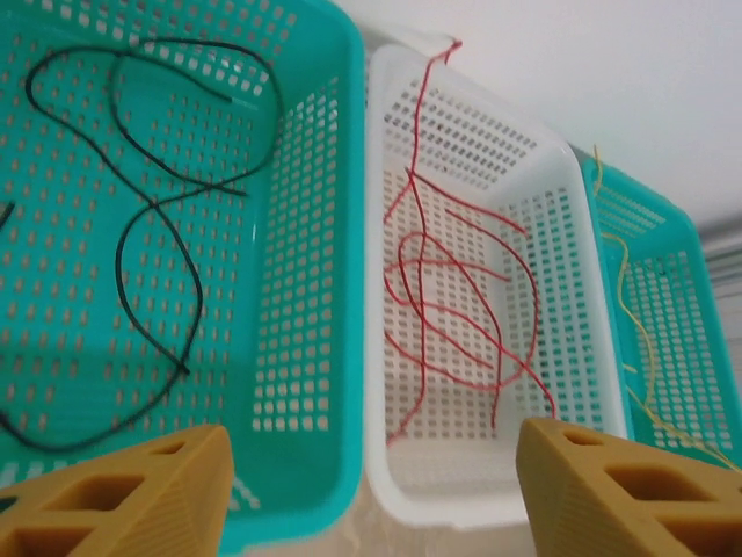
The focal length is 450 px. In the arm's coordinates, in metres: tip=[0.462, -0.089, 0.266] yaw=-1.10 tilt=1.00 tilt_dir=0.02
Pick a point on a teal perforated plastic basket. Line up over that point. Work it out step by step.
Teal perforated plastic basket: at (313, 232)
Going straight down, the gripper lands at: (151, 454)
Offset right in the image ≈ 0.065 m
Offset up in the image ≈ 0.141 m
Image right, in the arm's axes = (cos(yaw), sin(yaw)) = (cos(-1.10), sin(-1.10)) = (0.454, -0.891)
Image up, in the arm's axes = (-sin(yaw), cos(yaw)) = (0.891, 0.454)
Move = offset right × image right + offset up × image up = 0.065 × (0.454, -0.891) + 0.141 × (0.891, 0.454) = (0.155, 0.006) m
Goal = tip + move = (0.462, -0.089) + (0.155, 0.006) = (0.617, -0.083) m
Distance to move = √(0.155² + 0.006²) = 0.155 m
Lined up before moving (within 0.02 m)? 0.155 ≥ 0.02, so no
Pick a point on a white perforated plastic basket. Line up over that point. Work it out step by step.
White perforated plastic basket: at (373, 290)
Going straight down, the gripper lands at: (151, 454)
Offset right in the image ≈ 0.092 m
Offset up in the image ≈ 0.095 m
Image right, in the arm's axes = (cos(yaw), sin(yaw)) = (cos(-1.10), sin(-1.10)) = (0.454, -0.891)
Image up, in the arm's axes = (-sin(yaw), cos(yaw)) = (0.891, 0.454)
Move = offset right × image right + offset up × image up = 0.092 × (0.454, -0.891) + 0.095 × (0.891, 0.454) = (0.126, -0.039) m
Goal = tip + move = (0.462, -0.089) + (0.126, -0.039) = (0.588, -0.128) m
Distance to move = √(0.126² + (-0.039)²) = 0.132 m
Lined up before moving (within 0.02 m)? 0.132 ≥ 0.02, so no
